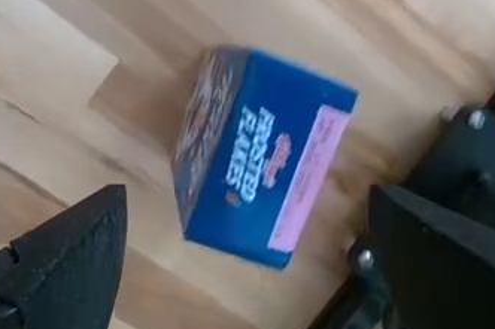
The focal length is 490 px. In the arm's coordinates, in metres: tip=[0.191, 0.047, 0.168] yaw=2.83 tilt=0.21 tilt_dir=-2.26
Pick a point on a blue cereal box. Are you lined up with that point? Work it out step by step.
Blue cereal box: at (269, 110)
Where the gripper would land: (225, 142)
Offset right in the image ≈ 0.015 m
Offset up in the image ≈ 0.011 m
Image right, in the arm's axes = (cos(yaw), sin(yaw)) = (cos(2.83), sin(2.83)) = (-0.952, 0.307)
Image up, in the arm's axes = (-sin(yaw), cos(yaw)) = (-0.307, -0.952)
Move = offset right × image right + offset up × image up = 0.015 × (-0.952, 0.307) + 0.011 × (-0.307, -0.952) = (-0.018, -0.006) m
Goal = tip + move = (0.191, 0.047) + (-0.018, -0.006) = (0.173, 0.041) m
Distance to move = √((-0.018)² + (-0.006)²) = 0.019 m
Lined up (within 0.02 m)? 0.019 < 0.02, so yes
